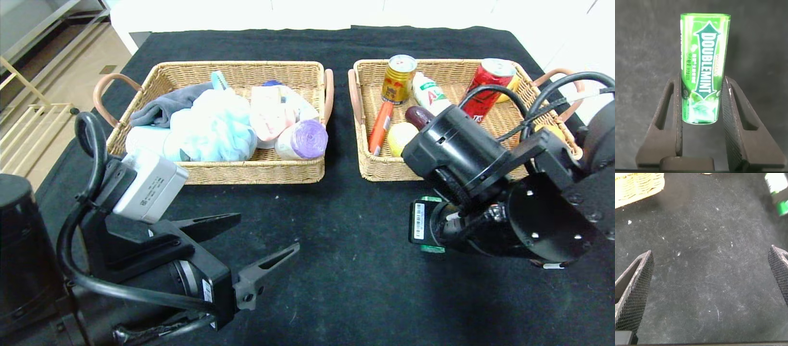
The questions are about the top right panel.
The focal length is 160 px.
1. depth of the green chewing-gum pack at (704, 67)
0.105 metres
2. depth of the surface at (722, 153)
0.217 metres
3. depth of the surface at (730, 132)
0.094 metres
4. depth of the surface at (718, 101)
0.123 metres
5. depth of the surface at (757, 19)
0.154 metres
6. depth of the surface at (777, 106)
0.192 metres
